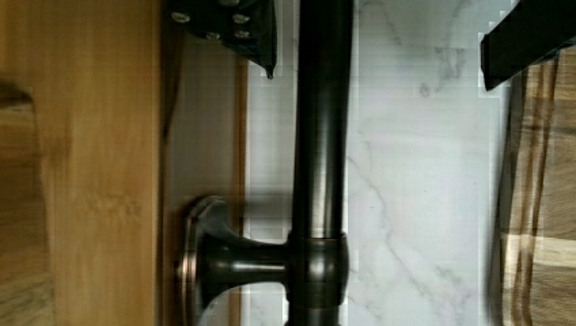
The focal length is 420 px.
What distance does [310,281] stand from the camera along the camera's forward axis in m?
0.17

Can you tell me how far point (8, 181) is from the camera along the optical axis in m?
0.12

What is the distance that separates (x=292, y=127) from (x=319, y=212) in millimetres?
93

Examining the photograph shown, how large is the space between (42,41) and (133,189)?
52 millimetres

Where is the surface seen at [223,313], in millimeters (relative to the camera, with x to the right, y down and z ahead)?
(-37, 81, 221)

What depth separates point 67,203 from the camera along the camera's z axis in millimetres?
128

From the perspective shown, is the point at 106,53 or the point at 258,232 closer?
the point at 106,53

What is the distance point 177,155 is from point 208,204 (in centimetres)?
3.8

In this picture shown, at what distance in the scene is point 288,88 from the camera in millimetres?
249

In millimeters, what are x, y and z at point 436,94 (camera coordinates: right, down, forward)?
(81, -37, 239)

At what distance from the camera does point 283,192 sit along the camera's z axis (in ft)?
0.83

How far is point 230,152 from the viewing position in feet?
0.72

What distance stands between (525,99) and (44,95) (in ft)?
0.72

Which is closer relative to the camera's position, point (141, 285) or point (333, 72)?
point (141, 285)

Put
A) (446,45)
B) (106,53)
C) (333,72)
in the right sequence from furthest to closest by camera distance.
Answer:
(446,45) > (333,72) > (106,53)

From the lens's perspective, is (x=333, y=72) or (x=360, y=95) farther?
(x=360, y=95)

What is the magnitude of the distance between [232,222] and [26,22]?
13.8 centimetres

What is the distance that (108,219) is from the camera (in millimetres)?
128

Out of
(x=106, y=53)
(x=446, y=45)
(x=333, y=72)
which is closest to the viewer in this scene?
(x=106, y=53)

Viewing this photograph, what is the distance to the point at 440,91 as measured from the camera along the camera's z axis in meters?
0.24

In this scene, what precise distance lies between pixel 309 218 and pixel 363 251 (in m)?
0.10

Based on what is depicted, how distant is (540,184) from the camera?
0.22m

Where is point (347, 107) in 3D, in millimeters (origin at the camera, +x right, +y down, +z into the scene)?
(21, -21, 169)
